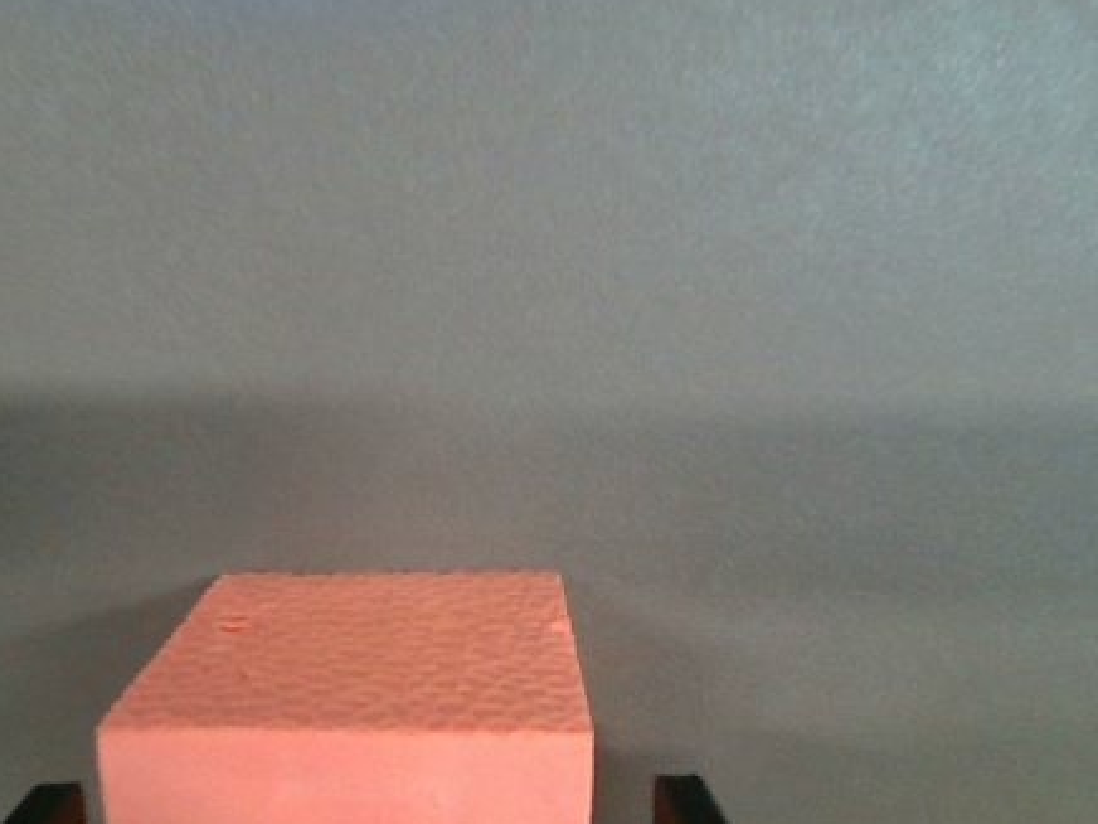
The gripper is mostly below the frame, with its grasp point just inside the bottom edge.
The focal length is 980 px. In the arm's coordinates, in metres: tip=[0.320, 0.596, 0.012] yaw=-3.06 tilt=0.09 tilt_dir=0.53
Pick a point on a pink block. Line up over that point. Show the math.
Pink block: at (346, 762)
Spot straight below the gripper: (375, 792)
Error right in the picture: about 0.005 m, ignoring height (the point only appears left of the landing spot because of the viewpoint)
Error up in the picture: about 0.031 m
Picture right, in the arm's axes = (cos(yaw), sin(yaw)) = (cos(-3.06), sin(-3.06)) = (-0.997, -0.082)
Picture up, in the arm's axes = (-sin(yaw), cos(yaw)) = (0.082, -0.997)
Move = error right * picture right + error up * picture up = 0.005 * (-0.997, -0.082) + 0.031 * (0.082, -0.997) = (-0.002, -0.031) m
New position = tip + move = (0.320, 0.596) + (-0.002, -0.031) = (0.318, 0.565) m
Distance to move = sqrt((-0.002)^2 + (-0.031)^2) = 0.031 m
Lined up before the move (within 0.02 m)? 0.031 >= 0.02, so no
